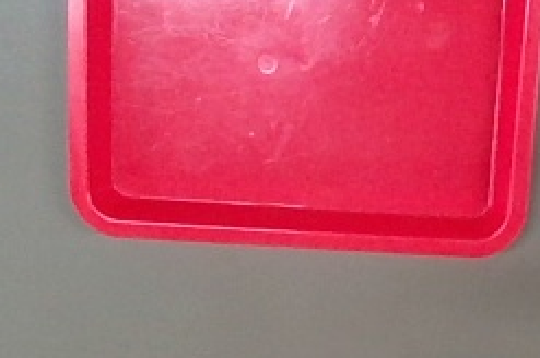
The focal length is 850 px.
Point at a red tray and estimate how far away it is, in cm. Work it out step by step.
Position in the image: (304, 46)
Edges: (71, 45), (538, 71)
Apparent size = √((538 − 71)² + (71 − 45)²) = 468 px
Real size ≈ 32.9 cm
Depth = focal length × real size / apparent size = 850 × 32.9 / 468 = 59.8 cm
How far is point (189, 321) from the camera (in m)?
0.661
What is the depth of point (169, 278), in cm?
65.4
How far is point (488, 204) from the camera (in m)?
0.641
